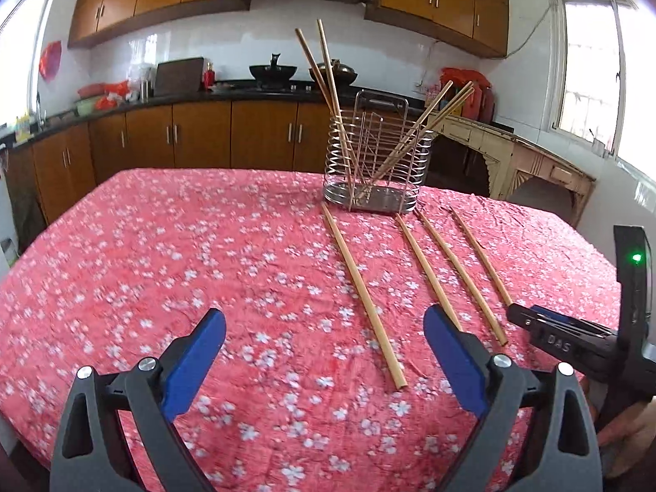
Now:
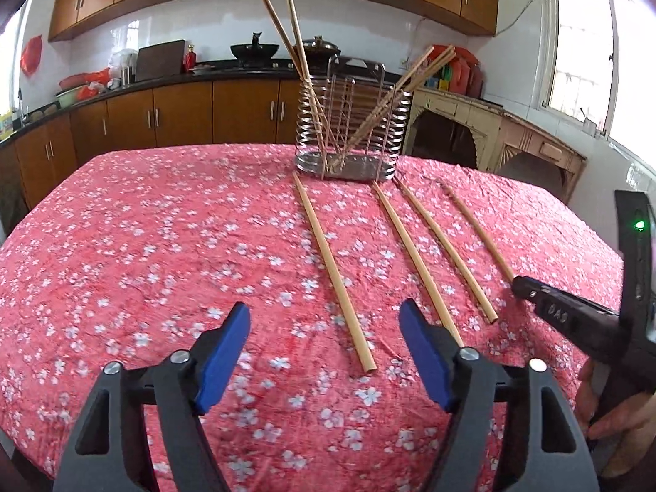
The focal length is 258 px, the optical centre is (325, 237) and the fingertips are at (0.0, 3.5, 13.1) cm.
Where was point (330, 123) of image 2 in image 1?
[358, 158]
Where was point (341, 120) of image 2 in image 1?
[366, 154]
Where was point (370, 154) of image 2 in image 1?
[392, 185]
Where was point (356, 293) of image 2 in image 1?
[387, 321]
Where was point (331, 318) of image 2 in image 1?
[367, 342]
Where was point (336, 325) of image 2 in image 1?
[371, 349]
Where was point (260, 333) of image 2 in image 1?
[306, 355]
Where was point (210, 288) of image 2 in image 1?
[256, 314]
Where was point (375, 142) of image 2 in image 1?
[398, 175]
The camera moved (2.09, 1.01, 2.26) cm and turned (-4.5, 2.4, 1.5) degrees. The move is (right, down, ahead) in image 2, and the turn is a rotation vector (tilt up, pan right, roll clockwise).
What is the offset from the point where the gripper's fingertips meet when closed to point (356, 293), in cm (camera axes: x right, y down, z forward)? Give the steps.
Match in image 1: (387, 321)
Lens distortion: too large to triangulate
Depth ≈ 18.0 cm
Right of the camera = (x − centre x) × depth ÷ focal length = (356 − 325) × 18.0 ÷ 258 = 2.2 cm
Down from the camera = (y − centre y) × depth ÷ focal length = (293 − 237) × 18.0 ÷ 258 = 3.9 cm
From the fingertips = (right, down, depth) − fingertips = (2.2, 3.9, 18.0) − (0.0, 3.5, 13.1) = (2.2, 0.4, 4.9) cm
If I closed now, would that point be between the fingertips? no
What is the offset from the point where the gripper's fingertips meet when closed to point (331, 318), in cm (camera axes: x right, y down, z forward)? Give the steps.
Match in image 1: (367, 342)
Lens distortion: too large to triangulate
Depth ≈ 16.0 cm
Right of the camera ≈ 0.4 cm
Down from the camera ≈ 5.2 cm
From the fingertips = (right, down, depth) − fingertips = (0.4, 5.2, 16.0) − (0.0, 3.5, 13.1) = (0.4, 1.7, 2.9) cm
If I closed now, would that point be between the fingertips? no
